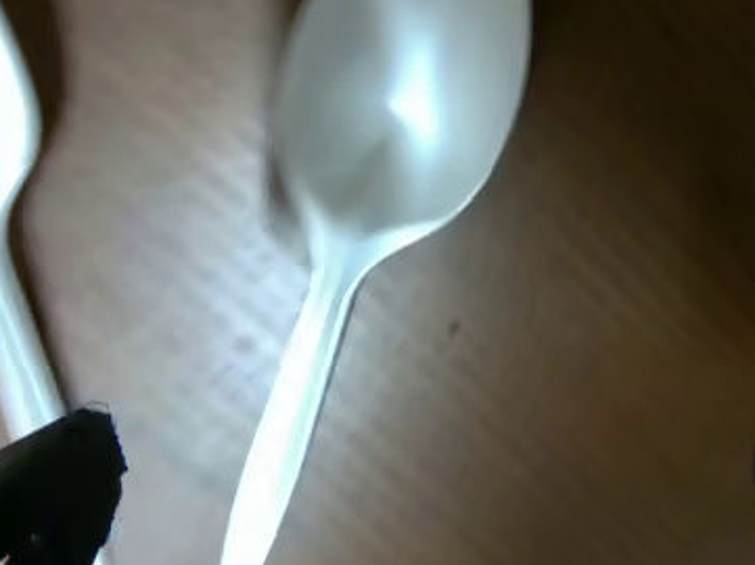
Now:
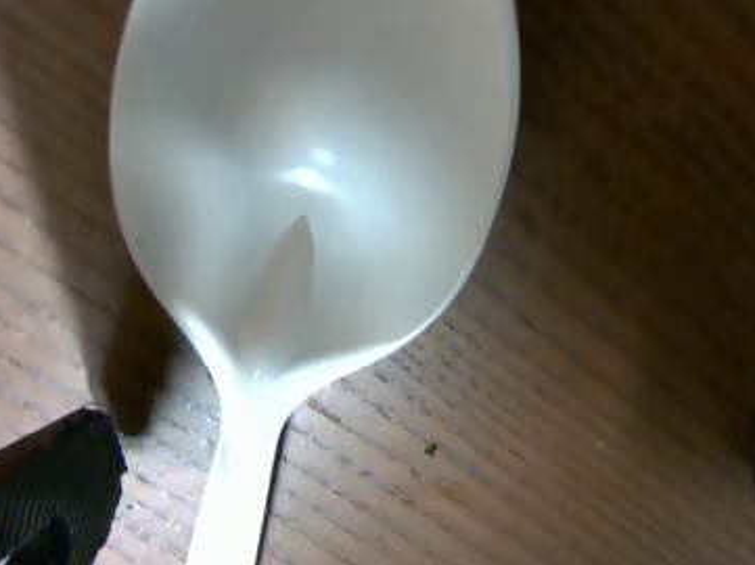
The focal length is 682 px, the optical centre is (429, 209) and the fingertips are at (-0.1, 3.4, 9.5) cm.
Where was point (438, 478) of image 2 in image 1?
[454, 355]
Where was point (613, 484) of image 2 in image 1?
[580, 367]
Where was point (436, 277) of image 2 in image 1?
[467, 169]
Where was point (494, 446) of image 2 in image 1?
[499, 328]
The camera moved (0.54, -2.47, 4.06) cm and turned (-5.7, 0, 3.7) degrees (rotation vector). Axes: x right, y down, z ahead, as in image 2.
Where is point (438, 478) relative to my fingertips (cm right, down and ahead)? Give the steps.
In image 1: (454, 355)
Lens distortion: small
Corrected for the turn = (454, 355) rotated by (5.7, 0, -3.7) degrees = (461, 283)
Parallax in y = 283 - 478 = -195 px
Pixels from centre = 283 - 209 = 74 px
Depth = (focal length * move down - pixels from centre * move ahead) / parallax = (682 * (-2.47) - 74 * 4.06) / (-195) = (-1684.54 - 300.44) / (-195) = -1984.98 / (-195) = 10.2 cm
Right of the camera = (x - centre x) * depth / focal length = (438 - 429) * 10.2 / 682 = 0.1 cm
Down from the camera = (y - centre y) * depth / focal length = (478 - 209) * 10.2 / 682 = 4.0 cm
From the fingertips = (right, down, depth) - fingertips = (0.1, 4.0, 10.2) - (-0.1, 3.4, 9.5) = (0.2, 0.6, 0.7) cm
Between the fingers? yes
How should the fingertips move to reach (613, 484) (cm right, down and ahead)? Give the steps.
In image 1: (580, 367)
Lens distortion: small
Corrected for the turn = (580, 367) rotated by (5.7, 0, -3.7) degrees = (585, 287)
Parallax in y = 287 - 484 = -197 px
Pixels from centre = 287 - 209 = 78 px
Depth = (focal length * move down - pixels from centre * move ahead) / parallax = (682 * (-2.47) - 78 * 4.06) / (-197) = (-1684.54 - 316.68) / (-197) = -2001.22 / (-197) = 10.2 cm
Right of the camera = (x - centre x) * depth / focal length = (613 - 429) * 10.2 / 682 = 2.8 cm
Down from the camera = (y - centre y) * depth / focal length = (484 - 209) * 10.2 / 682 = 4.1 cm
From the fingertips = (right, down, depth) - fingertips = (2.8, 4.1, 10.2) - (-0.1, 3.4, 9.5) = (2.9, 0.7, 0.7) cm
Between the fingers? maybe
